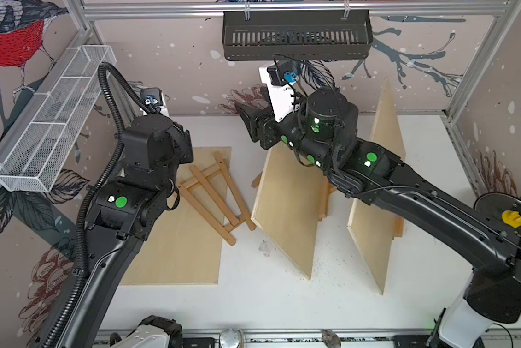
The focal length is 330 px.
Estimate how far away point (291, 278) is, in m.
0.86
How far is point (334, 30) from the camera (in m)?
0.96
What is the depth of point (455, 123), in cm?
126.2
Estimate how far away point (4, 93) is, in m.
0.71
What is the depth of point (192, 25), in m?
1.01
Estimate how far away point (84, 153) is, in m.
1.00
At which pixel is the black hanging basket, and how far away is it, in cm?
(245, 38), 94.9 cm
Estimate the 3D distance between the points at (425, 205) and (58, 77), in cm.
85.8
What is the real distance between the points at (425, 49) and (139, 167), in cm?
96.5
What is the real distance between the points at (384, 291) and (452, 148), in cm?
60.0
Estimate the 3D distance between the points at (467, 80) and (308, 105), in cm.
91.5
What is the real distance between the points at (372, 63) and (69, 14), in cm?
91.8
